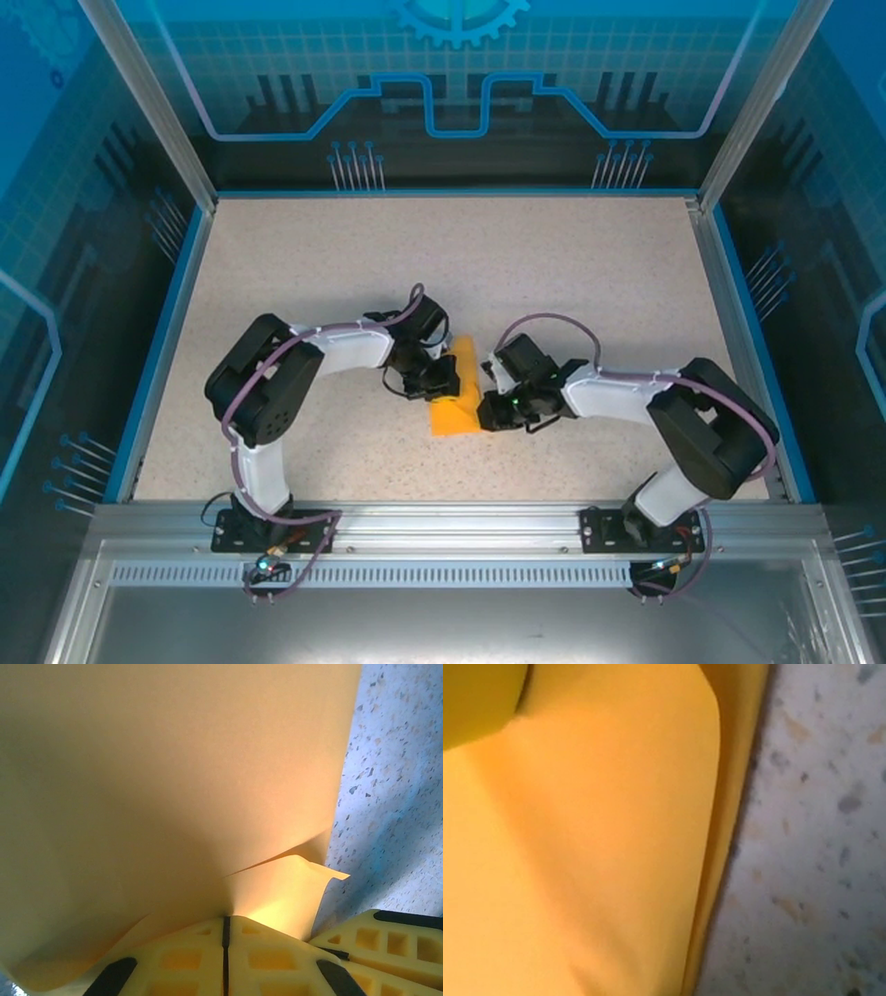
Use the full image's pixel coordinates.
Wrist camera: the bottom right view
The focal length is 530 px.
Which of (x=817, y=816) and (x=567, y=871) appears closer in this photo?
(x=817, y=816)

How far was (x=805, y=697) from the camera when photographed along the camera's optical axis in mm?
72

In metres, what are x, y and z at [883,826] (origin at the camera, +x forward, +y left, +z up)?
(0.070, -0.029, 0.000)

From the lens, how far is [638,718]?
83mm

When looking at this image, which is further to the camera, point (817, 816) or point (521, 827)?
point (521, 827)

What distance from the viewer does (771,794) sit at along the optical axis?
7.6 cm

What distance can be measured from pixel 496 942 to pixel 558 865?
2.7 centimetres

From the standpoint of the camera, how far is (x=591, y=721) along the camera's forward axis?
8.7cm

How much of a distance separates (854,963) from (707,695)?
4.3 centimetres

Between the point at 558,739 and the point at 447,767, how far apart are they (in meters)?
0.030

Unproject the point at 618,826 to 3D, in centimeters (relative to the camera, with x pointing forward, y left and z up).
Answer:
(8.8, 0.8, 0.1)

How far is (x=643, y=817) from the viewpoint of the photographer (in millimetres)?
86

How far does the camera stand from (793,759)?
7.4cm

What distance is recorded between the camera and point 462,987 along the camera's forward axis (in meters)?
0.116

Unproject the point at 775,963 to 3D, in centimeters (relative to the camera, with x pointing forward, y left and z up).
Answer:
(8.0, -1.7, -2.0)

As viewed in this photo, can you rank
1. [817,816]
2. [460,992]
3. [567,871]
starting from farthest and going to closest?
1. [460,992]
2. [567,871]
3. [817,816]

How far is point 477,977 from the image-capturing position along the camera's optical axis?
0.371ft

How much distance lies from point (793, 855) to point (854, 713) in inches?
0.82

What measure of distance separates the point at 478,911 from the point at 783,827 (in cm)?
6.8

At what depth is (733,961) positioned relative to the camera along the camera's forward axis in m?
0.083

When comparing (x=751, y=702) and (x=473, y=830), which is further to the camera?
(x=473, y=830)

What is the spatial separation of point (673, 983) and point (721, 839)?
0.026 meters

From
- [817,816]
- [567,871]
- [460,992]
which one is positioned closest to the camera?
[817,816]
